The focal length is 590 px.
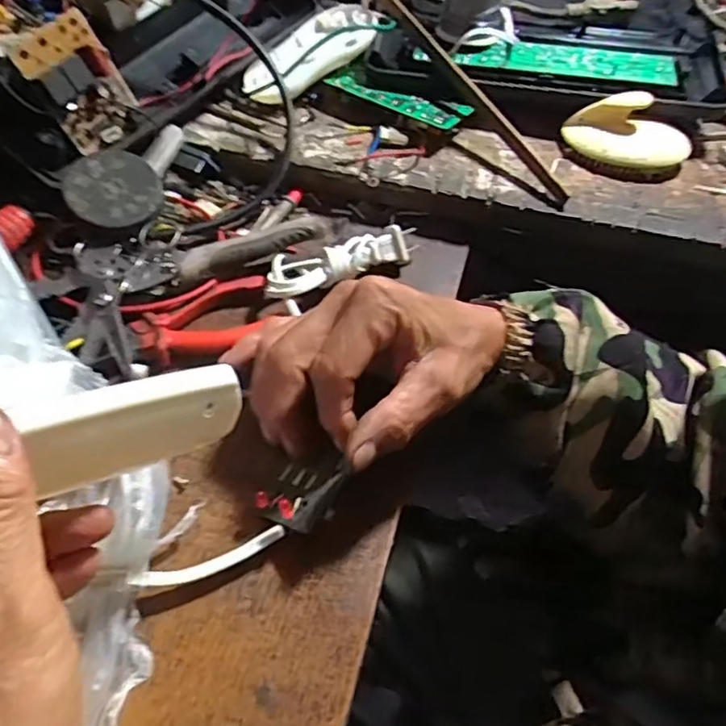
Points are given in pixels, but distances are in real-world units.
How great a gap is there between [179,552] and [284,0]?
471 mm

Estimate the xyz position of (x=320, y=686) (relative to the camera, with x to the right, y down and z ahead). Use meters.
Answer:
(-0.019, 0.142, 0.261)

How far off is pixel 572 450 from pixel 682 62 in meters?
0.360

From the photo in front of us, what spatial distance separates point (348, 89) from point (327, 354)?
0.296 meters

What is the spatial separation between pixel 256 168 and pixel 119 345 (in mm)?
191

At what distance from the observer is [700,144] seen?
0.493 metres

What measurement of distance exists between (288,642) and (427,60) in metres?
0.435

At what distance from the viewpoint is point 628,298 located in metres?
0.442

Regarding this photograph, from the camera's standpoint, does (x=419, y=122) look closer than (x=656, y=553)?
No

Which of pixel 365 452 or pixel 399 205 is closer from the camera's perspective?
pixel 365 452

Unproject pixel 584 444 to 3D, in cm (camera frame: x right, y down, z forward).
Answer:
(13.7, 5.1, 36.8)

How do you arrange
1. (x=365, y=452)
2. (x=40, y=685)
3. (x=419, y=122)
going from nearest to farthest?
(x=40, y=685) < (x=365, y=452) < (x=419, y=122)

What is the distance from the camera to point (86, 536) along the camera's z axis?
223 mm

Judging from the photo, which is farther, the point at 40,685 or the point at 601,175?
the point at 601,175

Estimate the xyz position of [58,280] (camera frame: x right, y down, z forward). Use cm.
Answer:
(-18.7, -5.1, 36.5)

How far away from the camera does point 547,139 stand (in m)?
0.479

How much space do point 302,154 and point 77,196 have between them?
0.166 metres

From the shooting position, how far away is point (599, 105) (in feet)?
1.512

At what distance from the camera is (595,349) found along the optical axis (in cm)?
36.0

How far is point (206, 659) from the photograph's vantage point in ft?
0.865

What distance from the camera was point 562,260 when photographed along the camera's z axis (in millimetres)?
431

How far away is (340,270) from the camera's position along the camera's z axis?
1.291 feet

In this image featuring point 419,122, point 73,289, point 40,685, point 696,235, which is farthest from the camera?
point 419,122
